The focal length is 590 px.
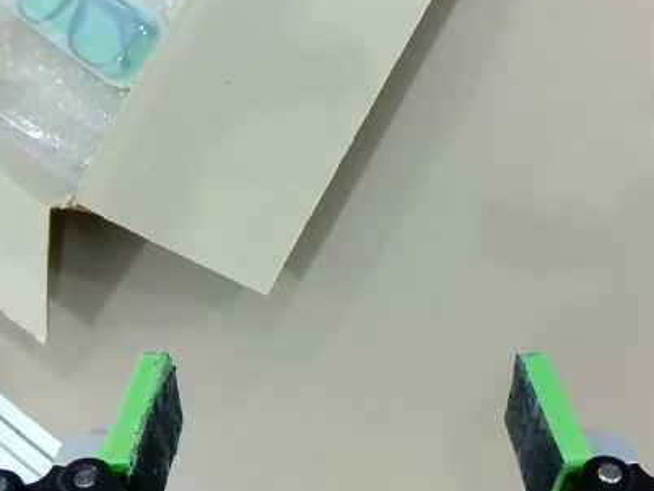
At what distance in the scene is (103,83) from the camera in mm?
412

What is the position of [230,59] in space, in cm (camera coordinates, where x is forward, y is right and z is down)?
(32.3, -5.6, -10.6)

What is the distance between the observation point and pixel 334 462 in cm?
38.9

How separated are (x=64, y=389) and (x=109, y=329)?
0.066 metres

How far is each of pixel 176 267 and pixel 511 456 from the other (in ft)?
0.880

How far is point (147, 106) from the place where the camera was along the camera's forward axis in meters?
0.314

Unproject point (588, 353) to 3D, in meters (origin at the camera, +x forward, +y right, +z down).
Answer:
(0.371, 0.178, 0.075)

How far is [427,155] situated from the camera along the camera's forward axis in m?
0.388

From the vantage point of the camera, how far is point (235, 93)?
328mm

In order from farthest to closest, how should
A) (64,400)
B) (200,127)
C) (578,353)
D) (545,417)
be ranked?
(64,400), (578,353), (200,127), (545,417)

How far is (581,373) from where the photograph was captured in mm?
371

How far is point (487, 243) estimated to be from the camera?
38.2 cm

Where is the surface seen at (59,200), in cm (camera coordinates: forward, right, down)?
(32.7, -16.0, -2.6)

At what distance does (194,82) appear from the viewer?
0.319m

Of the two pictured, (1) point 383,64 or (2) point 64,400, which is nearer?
(1) point 383,64

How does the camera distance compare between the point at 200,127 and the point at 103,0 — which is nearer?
the point at 200,127

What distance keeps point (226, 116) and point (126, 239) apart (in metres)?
0.140

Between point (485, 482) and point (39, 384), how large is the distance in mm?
342

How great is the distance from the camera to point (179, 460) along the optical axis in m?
0.402

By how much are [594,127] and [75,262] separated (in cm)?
39.0

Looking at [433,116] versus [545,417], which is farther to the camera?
[433,116]

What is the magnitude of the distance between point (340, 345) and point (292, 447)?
81 mm

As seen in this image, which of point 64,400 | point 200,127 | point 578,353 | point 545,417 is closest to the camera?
point 545,417
